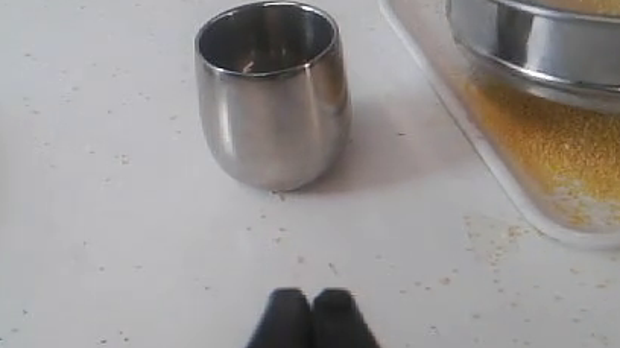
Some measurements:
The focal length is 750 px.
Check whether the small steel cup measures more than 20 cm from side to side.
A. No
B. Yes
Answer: A
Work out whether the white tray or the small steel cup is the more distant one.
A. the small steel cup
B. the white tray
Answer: B
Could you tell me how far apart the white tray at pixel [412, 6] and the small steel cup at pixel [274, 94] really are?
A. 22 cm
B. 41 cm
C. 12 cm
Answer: A
